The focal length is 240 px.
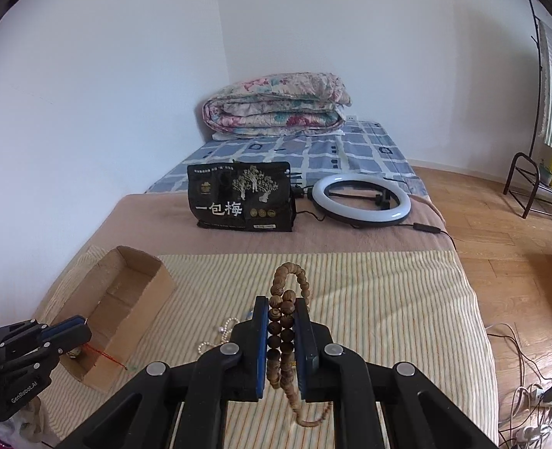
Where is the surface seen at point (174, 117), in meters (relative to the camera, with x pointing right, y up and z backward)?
(-0.476, 0.514, -0.974)

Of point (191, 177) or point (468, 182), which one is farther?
point (468, 182)

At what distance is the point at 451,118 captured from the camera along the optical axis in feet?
4.035

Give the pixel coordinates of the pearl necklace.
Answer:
(223,330)

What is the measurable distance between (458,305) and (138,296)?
581 millimetres

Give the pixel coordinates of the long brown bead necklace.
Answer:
(287, 321)

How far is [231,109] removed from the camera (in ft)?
3.654

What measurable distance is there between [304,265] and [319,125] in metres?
0.905

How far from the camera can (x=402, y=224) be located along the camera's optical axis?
19.16 inches

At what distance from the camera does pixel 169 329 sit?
33.2cm

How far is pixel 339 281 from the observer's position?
15.05 inches

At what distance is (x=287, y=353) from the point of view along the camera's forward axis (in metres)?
0.103

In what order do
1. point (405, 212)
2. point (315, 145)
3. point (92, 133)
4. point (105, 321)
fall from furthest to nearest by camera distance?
1. point (315, 145)
2. point (92, 133)
3. point (405, 212)
4. point (105, 321)

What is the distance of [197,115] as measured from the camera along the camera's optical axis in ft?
3.783

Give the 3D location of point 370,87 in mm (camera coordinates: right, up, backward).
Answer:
(619, 921, -1297)

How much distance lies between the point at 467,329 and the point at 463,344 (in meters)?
0.032

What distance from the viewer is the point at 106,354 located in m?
0.237

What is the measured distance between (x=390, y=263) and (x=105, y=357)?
1.640ft

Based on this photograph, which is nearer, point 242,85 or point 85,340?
point 85,340
